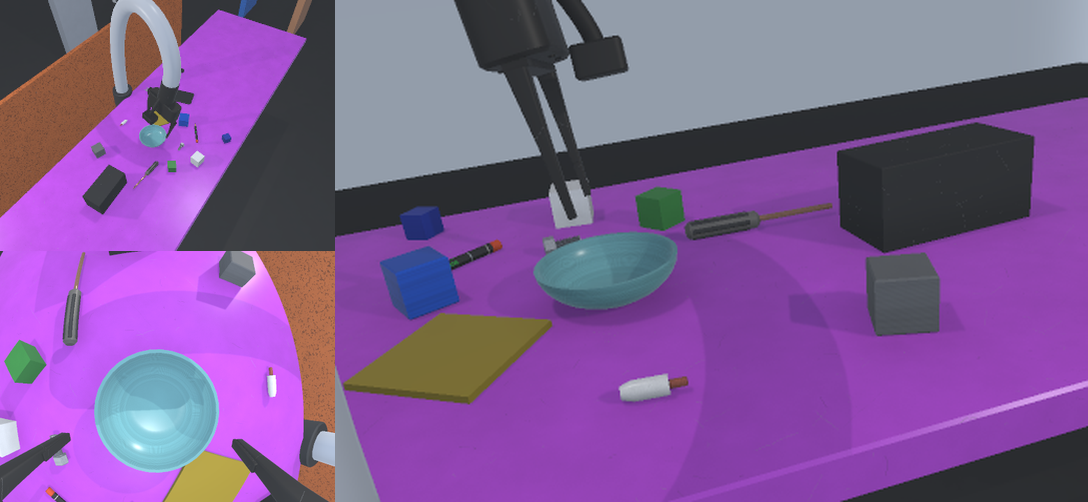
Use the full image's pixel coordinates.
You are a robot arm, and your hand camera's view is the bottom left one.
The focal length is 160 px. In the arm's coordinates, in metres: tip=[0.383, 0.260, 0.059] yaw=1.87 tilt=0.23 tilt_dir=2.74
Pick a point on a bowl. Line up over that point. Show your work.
Bowl: pixel (156, 411)
Where the gripper would land: (144, 422)
Offset right in the picture ≈ 0.012 m
Offset up in the picture ≈ 0.012 m
Picture right, in the arm's axes = (cos(yaw), sin(yaw)) = (cos(1.87), sin(1.87)) = (-0.295, 0.956)
Picture up, in the arm's axes = (-sin(yaw), cos(yaw)) = (-0.956, -0.295)
Move = offset right × picture right + offset up × picture up = 0.012 × (-0.295, 0.956) + 0.012 × (-0.956, -0.295) = (-0.015, 0.008) m
Goal = tip + move = (0.383, 0.260) + (-0.015, 0.008) = (0.368, 0.268) m
Distance to move = √((-0.015)² + 0.008²) = 0.017 m
Lined up already (within 0.02 m)? 0.017 < 0.02, so yes
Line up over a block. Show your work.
Block: pixel (24, 362)
Where the gripper would land: (144, 422)
Offset right in the picture ≈ -0.122 m
Offset up in the picture ≈ 0.053 m
Picture right, in the arm's axes = (cos(yaw), sin(yaw)) = (cos(1.87), sin(1.87)) = (-0.295, 0.956)
Picture up, in the arm's axes = (-sin(yaw), cos(yaw)) = (-0.956, -0.295)
Move = offset right × picture right + offset up × picture up = -0.122 × (-0.295, 0.956) + 0.053 × (-0.956, -0.295) = (-0.015, -0.132) m
Goal = tip + move = (0.383, 0.260) + (-0.015, -0.132) = (0.368, 0.128) m
Distance to move = √((-0.015)² + (-0.132)²) = 0.133 m
Lined up already (within 0.02 m)? 0.133 ≥ 0.02, so no
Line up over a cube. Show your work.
Cube: pixel (4, 436)
Where the gripper would land: (144, 422)
Offset right in the picture ≈ -0.165 m
Offset up in the picture ≈ -0.027 m
Picture right, in the arm's axes = (cos(yaw), sin(yaw)) = (cos(1.87), sin(1.87)) = (-0.295, 0.956)
Picture up, in the arm's axes = (-sin(yaw), cos(yaw)) = (-0.956, -0.295)
Move = offset right × picture right + offset up × picture up = -0.165 × (-0.295, 0.956) + (-0.027) × (-0.956, -0.295) = (0.074, -0.150) m
Goal = tip + move = (0.383, 0.260) + (0.074, -0.150) = (0.457, 0.110) m
Distance to move = √(0.074² + (-0.150)²) = 0.167 m
Lined up already (within 0.02 m)? 0.167 ≥ 0.02, so no
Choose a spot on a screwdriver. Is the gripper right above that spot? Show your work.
Screwdriver: pixel (73, 310)
Where the gripper would land: (144, 422)
Offset right in the picture ≈ -0.080 m
Offset up in the picture ≈ 0.111 m
Picture right, in the arm's axes = (cos(yaw), sin(yaw)) = (cos(1.87), sin(1.87)) = (-0.295, 0.956)
Picture up, in the arm's axes = (-sin(yaw), cos(yaw)) = (-0.956, -0.295)
Move = offset right × picture right + offset up × picture up = -0.080 × (-0.295, 0.956) + 0.111 × (-0.956, -0.295) = (-0.083, -0.109) m
Goal = tip + move = (0.383, 0.260) + (-0.083, -0.109) = (0.300, 0.151) m
Distance to move = √((-0.083)² + (-0.109)²) = 0.137 m
Lined up (within 0.02 m)? 0.137 ≥ 0.02, so no
